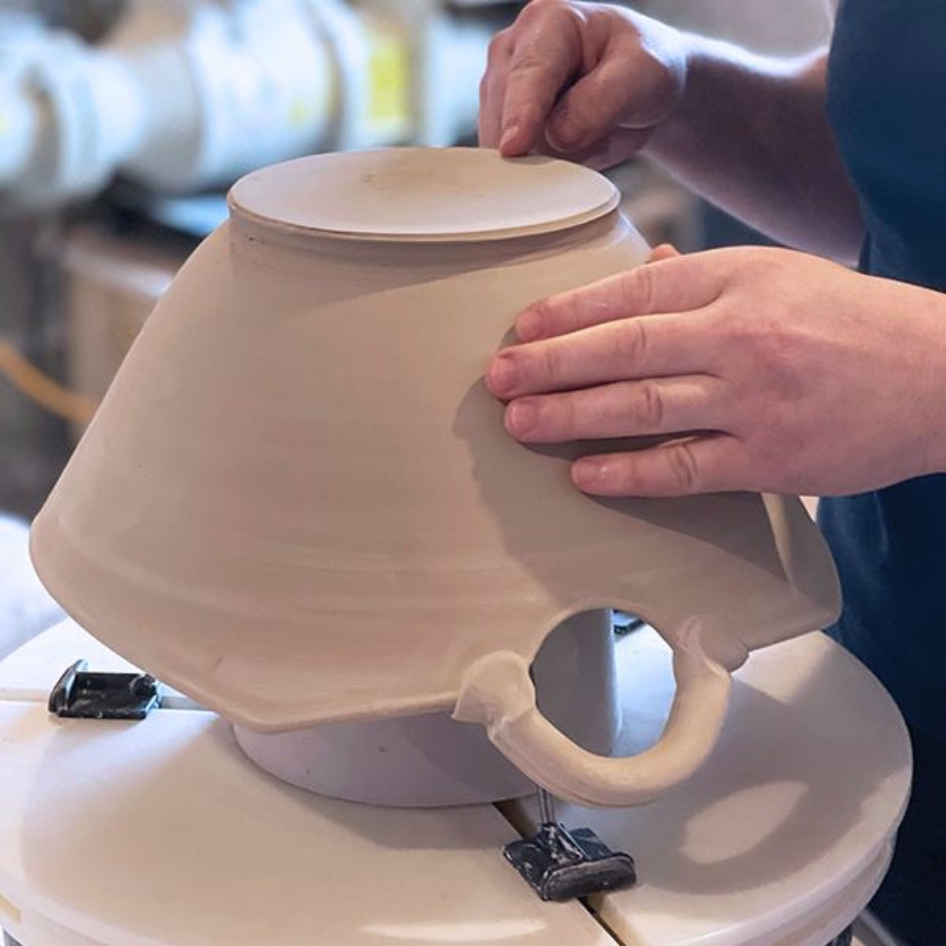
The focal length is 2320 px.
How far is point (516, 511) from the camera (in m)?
0.822
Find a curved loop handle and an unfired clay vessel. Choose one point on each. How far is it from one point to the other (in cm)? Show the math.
Curved loop handle: pixel (588, 770), depth ~ 78.6 cm
Unfired clay vessel: pixel (399, 476), depth ~ 81.6 cm
Difference across the image ~ 11.9 cm
Depth difference = 81.6 - 78.6 = 3.0 cm
Straight-line distance = sqrt(difference across the image**2 + depth difference**2) = sqrt(11.9**2 + 3.0**2) = 12.3 cm
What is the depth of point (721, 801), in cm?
87.8
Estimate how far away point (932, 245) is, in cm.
100.5
